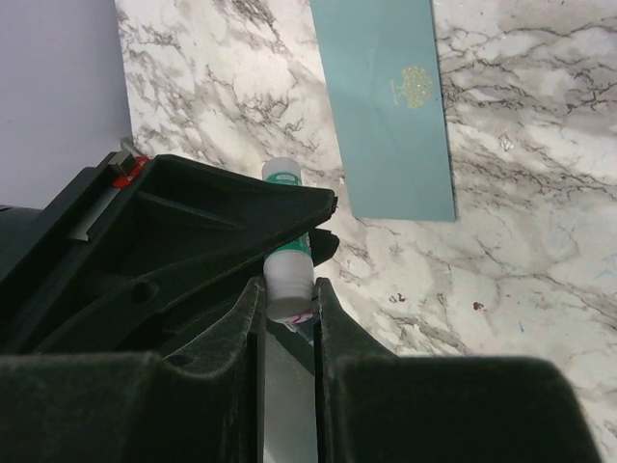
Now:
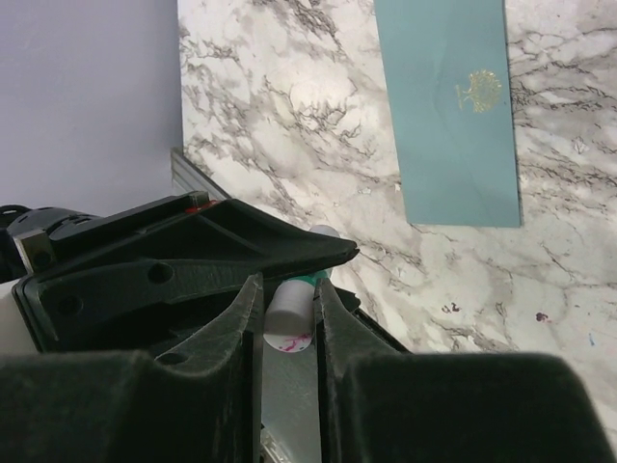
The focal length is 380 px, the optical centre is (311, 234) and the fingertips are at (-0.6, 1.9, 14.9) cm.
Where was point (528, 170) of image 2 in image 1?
[461, 166]
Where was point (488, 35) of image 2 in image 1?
[418, 30]
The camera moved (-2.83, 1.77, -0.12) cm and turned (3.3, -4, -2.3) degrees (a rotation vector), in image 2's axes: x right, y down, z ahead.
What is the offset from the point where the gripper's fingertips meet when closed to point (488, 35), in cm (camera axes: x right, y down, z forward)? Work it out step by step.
Match in image 1: (418, 30)
Lens distortion: small
With the camera's turn undone = (418, 30) rotated by (-3.3, 4, 2.3) degrees = (451, 58)
Parallax in x = 451 - 488 = -37 px
Pixels from centre = 451 - 311 = 140 px
Depth = (focal length * move right - pixels from centre * move ahead) / parallax = (380 * (-2.83) - 140 * (-0.12)) / (-37) = (-1075.4 - (-16.8)) / (-37) = -1058.6 / (-37) = 28.6 cm
Right of the camera: about 13.5 cm
Down from the camera: about -15.2 cm
Offset = (right, down, depth) - fingertips = (13.5, -15.2, 28.6) - (-0.6, 1.9, 14.9) = (14.1, -17.1, 13.7) cm
Between the fingers? no
